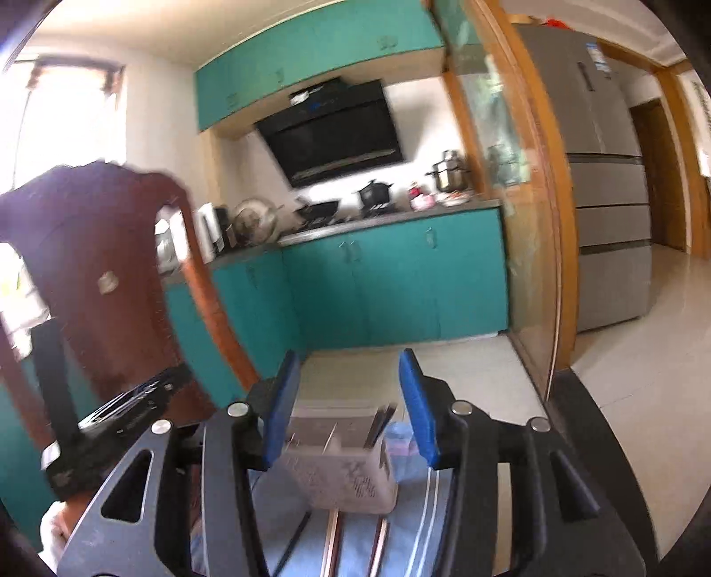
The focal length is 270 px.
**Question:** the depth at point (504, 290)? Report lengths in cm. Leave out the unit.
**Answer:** 139.6

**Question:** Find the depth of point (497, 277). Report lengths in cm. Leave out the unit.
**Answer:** 138.6

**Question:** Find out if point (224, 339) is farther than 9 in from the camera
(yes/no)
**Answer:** yes

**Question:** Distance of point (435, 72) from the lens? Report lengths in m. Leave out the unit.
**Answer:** 1.456

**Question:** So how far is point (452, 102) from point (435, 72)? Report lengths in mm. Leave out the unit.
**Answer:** 278

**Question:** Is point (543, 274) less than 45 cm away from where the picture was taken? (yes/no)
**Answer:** no

